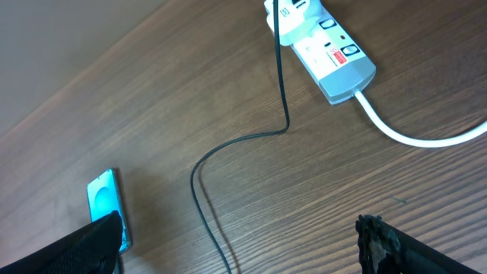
sideways move to the phone: 0.246 metres left
forward distance from the gripper tips along the approach axis to the phone: 0.280 metres
